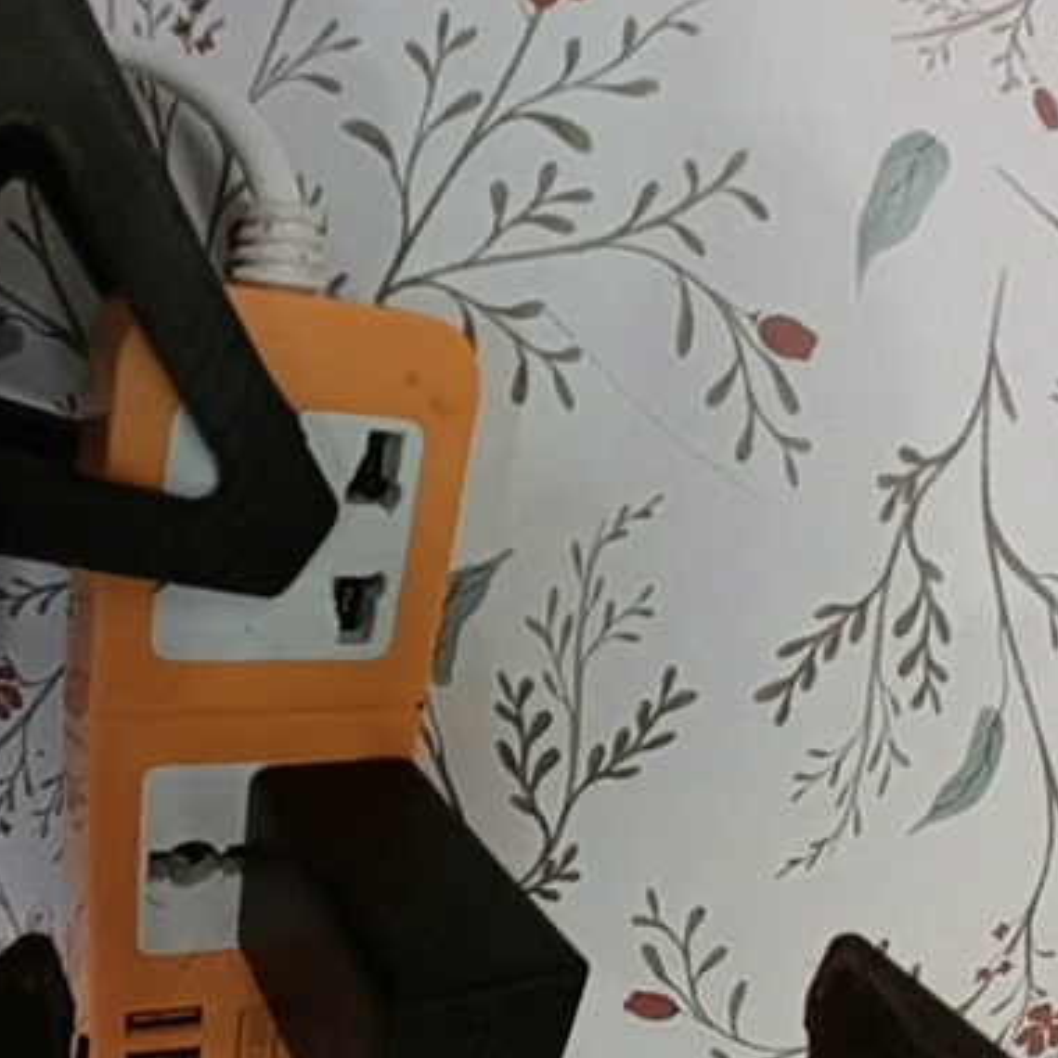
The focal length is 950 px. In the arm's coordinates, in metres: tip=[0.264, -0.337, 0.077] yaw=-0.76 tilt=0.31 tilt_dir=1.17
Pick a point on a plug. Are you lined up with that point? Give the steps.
Plug: pixel (391, 959)
Spot straight below the gripper: (440, 1004)
Gap right in the image ~ -0.005 m
Gap up in the image ~ 0.005 m
Image right, in the arm's axes = (cos(yaw), sin(yaw)) = (cos(-0.76), sin(-0.76)) = (0.725, -0.689)
Image up, in the arm's axes = (-sin(yaw), cos(yaw)) = (0.689, 0.725)
Move = gap right * image right + gap up * image up = -0.005 * (0.725, -0.689) + 0.005 * (0.689, 0.725) = (0.000, 0.007) m
Target = tip + move = (0.264, -0.337) + (0.000, 0.007) = (0.264, -0.330) m
Length of the move = sqrt(0.000**2 + 0.007**2) = 0.007 m
Lined up (within 0.02 m)? 0.007 < 0.02, so yes
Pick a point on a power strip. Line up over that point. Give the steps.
Power strip: pixel (441, 402)
Spot straight below the gripper: (440, 1004)
Gap right in the image ~ -0.005 m
Gap up in the image ~ 0.062 m
Image right, in the arm's axes = (cos(yaw), sin(yaw)) = (cos(-0.76), sin(-0.76)) = (0.725, -0.689)
Image up, in the arm's axes = (-sin(yaw), cos(yaw)) = (0.689, 0.725)
Move = gap right * image right + gap up * image up = -0.005 * (0.725, -0.689) + 0.062 * (0.689, 0.725) = (0.039, 0.048) m
Target = tip + move = (0.264, -0.337) + (0.039, 0.048) = (0.303, -0.289) m
Length of the move = sqrt(0.039**2 + 0.048**2) = 0.062 m
Lined up to begin with (within 0.02 m)? 0.062 >= 0.02, so no
